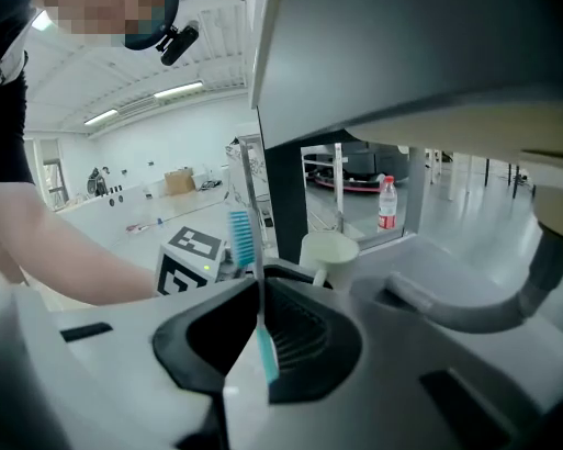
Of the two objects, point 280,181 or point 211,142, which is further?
point 211,142

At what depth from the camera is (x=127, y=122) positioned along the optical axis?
300.8cm

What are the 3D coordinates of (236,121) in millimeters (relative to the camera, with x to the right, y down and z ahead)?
(-1224, -2893, 3973)

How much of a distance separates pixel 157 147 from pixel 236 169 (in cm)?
414.6

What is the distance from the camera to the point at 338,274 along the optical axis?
0.202m

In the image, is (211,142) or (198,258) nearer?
(198,258)

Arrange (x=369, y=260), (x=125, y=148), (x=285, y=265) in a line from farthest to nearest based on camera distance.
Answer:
(x=125, y=148) > (x=369, y=260) > (x=285, y=265)

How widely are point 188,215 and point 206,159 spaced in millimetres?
2804

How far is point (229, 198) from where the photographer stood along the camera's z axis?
2.674 metres

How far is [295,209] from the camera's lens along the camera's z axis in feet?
0.990

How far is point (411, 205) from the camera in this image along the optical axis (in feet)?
1.214

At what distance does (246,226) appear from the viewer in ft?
0.334

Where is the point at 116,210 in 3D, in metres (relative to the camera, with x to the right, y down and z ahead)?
(-2.193, -0.119, 1.613)

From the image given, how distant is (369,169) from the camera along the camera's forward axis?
3.265ft

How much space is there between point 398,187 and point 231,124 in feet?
14.631

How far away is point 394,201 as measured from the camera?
54.6cm

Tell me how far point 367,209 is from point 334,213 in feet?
0.614
